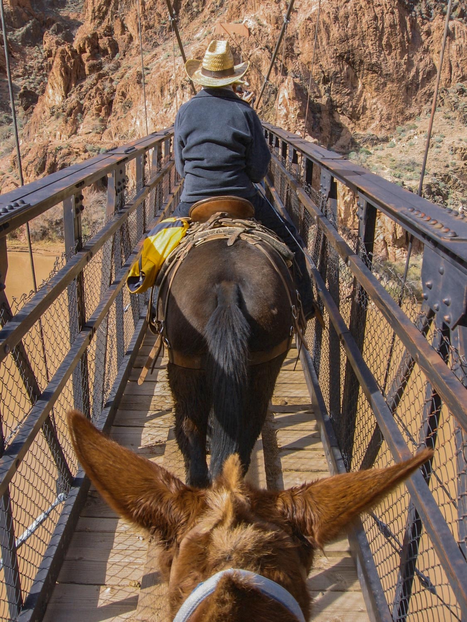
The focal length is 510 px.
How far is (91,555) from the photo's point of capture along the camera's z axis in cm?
264

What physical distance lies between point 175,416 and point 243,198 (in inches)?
65.0

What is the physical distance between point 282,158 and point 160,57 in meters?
24.9

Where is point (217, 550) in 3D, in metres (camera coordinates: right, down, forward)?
(-0.04, 0.54, 1.13)

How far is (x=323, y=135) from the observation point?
2348cm

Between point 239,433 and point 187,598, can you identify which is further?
point 239,433

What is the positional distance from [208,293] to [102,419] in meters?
1.54

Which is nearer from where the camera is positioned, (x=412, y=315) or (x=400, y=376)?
(x=400, y=376)

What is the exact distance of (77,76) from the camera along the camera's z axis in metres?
29.2

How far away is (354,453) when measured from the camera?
4336 millimetres

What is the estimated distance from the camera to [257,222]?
322 centimetres

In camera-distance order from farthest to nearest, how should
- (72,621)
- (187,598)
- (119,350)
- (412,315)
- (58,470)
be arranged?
1. (119,350)
2. (412,315)
3. (58,470)
4. (72,621)
5. (187,598)

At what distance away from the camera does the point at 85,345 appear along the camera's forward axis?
9.27 ft

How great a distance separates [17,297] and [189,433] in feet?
50.9

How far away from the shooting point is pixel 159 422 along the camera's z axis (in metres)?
3.79

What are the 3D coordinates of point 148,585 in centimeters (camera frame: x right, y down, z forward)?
(-39, 127, 234)

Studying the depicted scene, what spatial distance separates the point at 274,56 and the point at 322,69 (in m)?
14.7

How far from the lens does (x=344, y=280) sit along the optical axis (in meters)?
4.53

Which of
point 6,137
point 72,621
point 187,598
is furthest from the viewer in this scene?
point 6,137

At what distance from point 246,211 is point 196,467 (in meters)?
1.64

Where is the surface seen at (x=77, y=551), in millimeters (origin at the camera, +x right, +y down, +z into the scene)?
(-818, 1260, 2648)

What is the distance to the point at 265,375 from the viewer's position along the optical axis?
257 centimetres

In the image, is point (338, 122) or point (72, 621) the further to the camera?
point (338, 122)
